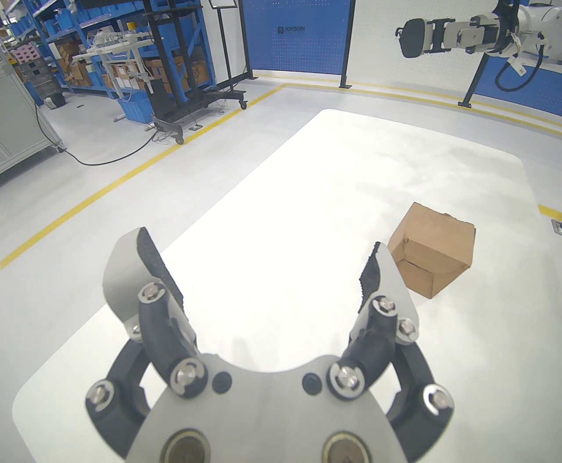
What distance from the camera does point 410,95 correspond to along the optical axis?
2346mm

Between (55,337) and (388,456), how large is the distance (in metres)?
1.32

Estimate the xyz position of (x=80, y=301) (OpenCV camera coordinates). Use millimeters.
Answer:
(-905, 321, 958)

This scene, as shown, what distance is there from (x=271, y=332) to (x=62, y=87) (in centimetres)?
607.4

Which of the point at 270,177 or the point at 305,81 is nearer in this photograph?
the point at 270,177

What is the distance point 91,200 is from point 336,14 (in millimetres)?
3150

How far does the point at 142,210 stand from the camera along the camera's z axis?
1.36m

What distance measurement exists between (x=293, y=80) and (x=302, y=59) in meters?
0.30

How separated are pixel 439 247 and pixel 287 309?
200mm

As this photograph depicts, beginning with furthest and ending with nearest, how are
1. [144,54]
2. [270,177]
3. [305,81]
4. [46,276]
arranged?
1. [305,81]
2. [144,54]
3. [46,276]
4. [270,177]

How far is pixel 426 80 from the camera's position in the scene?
2213mm

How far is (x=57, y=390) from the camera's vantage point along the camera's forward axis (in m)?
0.21

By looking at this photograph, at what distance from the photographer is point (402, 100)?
231.2 centimetres

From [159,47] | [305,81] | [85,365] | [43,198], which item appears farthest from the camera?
[305,81]

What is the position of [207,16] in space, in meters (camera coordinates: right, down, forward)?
(-0.725, -2.596, 2.300)

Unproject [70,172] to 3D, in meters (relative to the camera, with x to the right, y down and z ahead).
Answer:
(-1.784, -0.564, 1.781)

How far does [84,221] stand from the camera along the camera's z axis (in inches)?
52.34

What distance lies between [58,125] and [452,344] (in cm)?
430.6

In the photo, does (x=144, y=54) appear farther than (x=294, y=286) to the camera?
Yes

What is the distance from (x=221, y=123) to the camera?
218.5 centimetres

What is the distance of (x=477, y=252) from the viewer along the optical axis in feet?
1.08

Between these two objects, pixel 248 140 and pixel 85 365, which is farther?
pixel 248 140

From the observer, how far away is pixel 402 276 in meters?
0.29
